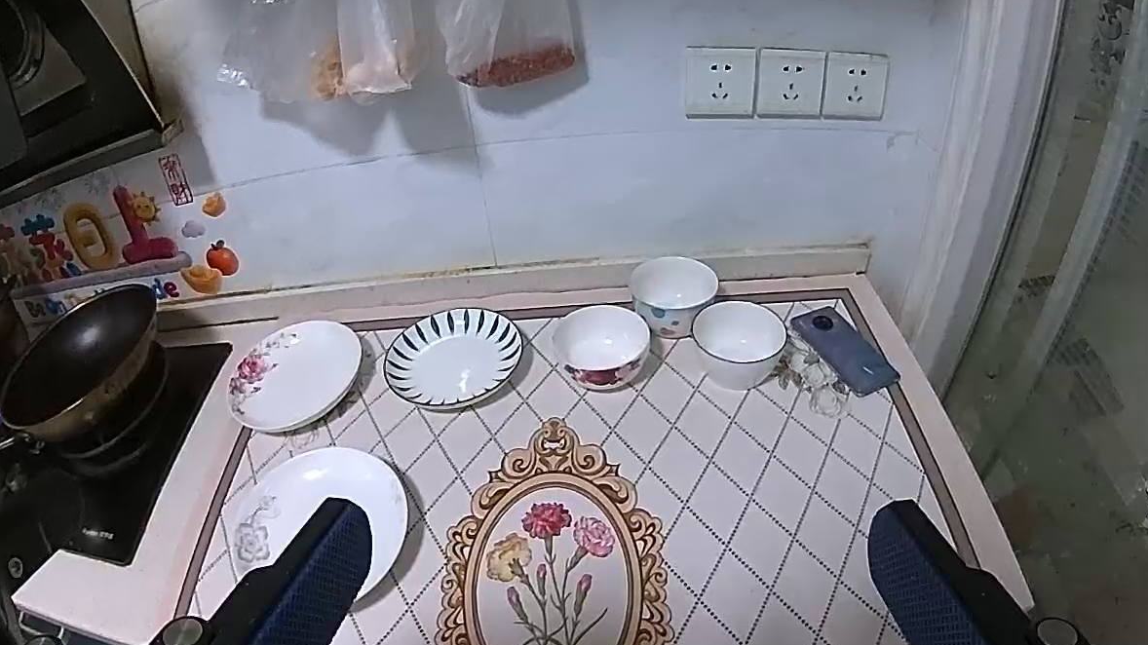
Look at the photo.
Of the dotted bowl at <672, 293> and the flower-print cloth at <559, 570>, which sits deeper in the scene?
the dotted bowl
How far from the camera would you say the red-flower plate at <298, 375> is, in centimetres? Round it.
77 centimetres
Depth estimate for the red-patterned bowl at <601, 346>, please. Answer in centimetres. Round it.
77 centimetres
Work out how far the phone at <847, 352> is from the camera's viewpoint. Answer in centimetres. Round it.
75 centimetres
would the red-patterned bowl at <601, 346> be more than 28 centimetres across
no
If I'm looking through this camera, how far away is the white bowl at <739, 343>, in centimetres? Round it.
74 centimetres
